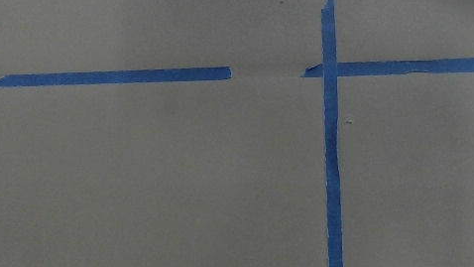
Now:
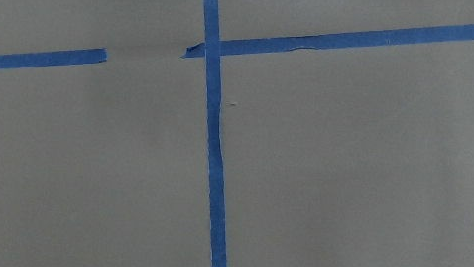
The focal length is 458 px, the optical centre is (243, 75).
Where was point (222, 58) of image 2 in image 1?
[339, 78]
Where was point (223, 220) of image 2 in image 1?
[339, 230]
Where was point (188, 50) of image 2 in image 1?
[307, 70]
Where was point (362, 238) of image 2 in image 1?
out of view
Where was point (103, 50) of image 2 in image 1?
[228, 68]
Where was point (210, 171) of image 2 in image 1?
[327, 183]
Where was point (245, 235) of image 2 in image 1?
[360, 245]
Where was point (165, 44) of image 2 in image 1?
[285, 64]
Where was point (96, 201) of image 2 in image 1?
[220, 207]
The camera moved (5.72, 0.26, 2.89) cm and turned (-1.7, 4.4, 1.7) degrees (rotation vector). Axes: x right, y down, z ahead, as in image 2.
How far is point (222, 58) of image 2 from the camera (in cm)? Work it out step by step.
Match in image 1: (339, 78)
Lens distortion: small
Without the rotation = (339, 78) rotated by (1.7, -4.4, -1.7) degrees = (303, 62)
Disparity in x = 303 - 222 = 81 px
Pixels from centre = 303 - 243 = 60 px
Depth = (focal length · move right - pixels from centre · move ahead) / disparity = (458 · 5.72 - 60 · 2.89) / 81 = (2619.76 - 173.4) / 81 = 2446.36 / 81 = 30.2 cm
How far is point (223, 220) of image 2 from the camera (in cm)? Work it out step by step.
Match in image 1: (339, 230)
Lens distortion: small
Without the rotation = (339, 230) rotated by (1.7, -4.4, -1.7) degrees = (306, 211)
Disparity in x = 306 - 223 = 83 px
Pixels from centre = 306 - 243 = 63 px
Depth = (focal length · move right - pixels from centre · move ahead) / disparity = (458 · 5.72 - 63 · 2.89) / 83 = (2619.76 - 182.07) / 83 = 2437.69 / 83 = 29.4 cm
